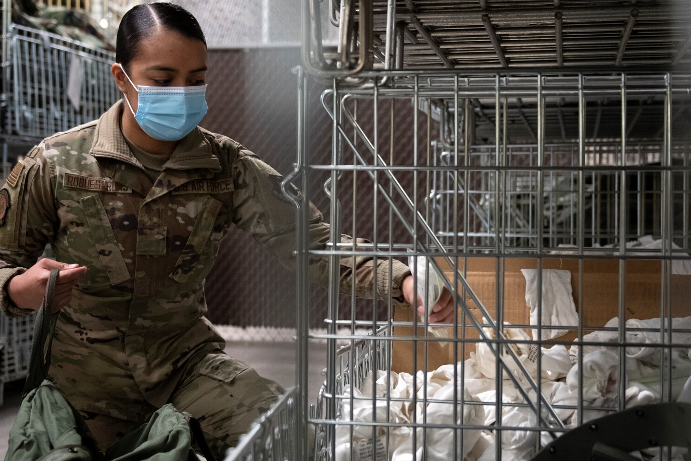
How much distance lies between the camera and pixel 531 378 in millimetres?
1361

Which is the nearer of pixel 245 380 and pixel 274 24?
pixel 245 380

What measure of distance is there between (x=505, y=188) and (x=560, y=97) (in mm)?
1016

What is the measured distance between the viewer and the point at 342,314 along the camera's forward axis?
200 inches

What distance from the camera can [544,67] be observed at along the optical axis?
1205mm

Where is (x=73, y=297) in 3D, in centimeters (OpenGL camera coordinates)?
(-67, -16, -187)

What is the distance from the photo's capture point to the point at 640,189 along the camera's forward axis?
2.27 metres

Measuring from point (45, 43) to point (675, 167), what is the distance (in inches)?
137

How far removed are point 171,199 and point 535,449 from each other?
1055 millimetres

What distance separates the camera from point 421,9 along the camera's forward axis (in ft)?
5.05

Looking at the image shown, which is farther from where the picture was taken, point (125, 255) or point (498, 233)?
point (125, 255)

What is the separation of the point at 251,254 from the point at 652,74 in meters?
4.36

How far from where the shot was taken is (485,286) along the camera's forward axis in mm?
2059

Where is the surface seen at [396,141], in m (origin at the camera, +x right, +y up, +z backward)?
(0.37, 0.65, -5.60)

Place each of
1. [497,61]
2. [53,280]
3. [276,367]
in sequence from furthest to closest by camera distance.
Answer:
[276,367] > [497,61] > [53,280]

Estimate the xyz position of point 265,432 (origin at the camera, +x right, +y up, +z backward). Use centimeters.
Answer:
(-11, -28, -106)

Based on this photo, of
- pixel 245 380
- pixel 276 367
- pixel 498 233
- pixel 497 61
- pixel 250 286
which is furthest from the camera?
pixel 250 286

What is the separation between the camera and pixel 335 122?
4.12 feet

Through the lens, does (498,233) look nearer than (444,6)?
Yes

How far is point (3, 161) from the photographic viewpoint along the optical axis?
3747mm

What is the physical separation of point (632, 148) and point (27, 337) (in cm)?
303

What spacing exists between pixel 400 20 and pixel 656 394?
0.91 m

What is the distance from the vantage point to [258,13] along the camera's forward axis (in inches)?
237
